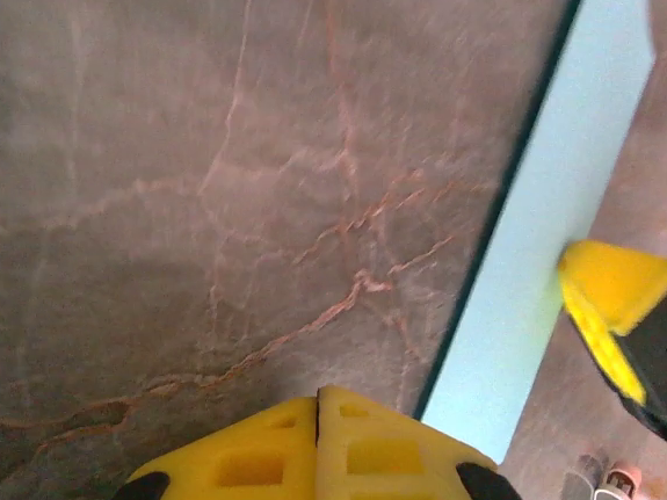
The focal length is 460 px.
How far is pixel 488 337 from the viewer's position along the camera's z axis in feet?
0.54

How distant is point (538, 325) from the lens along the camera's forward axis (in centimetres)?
19.7

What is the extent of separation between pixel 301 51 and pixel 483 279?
3.87 inches

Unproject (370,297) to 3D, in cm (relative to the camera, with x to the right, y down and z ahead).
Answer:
(0.9, 1.1, 11.0)

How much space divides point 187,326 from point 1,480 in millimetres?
32

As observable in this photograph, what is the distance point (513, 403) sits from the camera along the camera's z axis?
0.20m

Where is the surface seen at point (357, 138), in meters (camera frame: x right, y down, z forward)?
(0.005, -0.023, 0.093)

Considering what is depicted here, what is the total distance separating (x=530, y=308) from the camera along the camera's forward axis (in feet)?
0.60

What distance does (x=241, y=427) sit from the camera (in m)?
0.07

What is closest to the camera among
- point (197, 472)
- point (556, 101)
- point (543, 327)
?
point (197, 472)

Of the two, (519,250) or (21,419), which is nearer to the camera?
(21,419)

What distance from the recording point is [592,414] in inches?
12.67

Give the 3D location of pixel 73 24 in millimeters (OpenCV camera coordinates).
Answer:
(-32, -28, 54)

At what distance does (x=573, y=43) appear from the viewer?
0.483 ft

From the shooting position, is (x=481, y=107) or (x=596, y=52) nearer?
(x=481, y=107)

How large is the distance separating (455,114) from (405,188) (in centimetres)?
2.4

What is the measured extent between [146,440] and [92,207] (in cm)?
4.2

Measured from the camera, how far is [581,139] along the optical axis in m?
0.17

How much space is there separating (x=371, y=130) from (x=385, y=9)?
0.02 m

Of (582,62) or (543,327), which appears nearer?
(582,62)

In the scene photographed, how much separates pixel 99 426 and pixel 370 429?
43 millimetres

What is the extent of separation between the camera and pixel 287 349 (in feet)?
0.31

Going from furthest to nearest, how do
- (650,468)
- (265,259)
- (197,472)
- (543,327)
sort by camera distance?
1. (650,468)
2. (543,327)
3. (265,259)
4. (197,472)
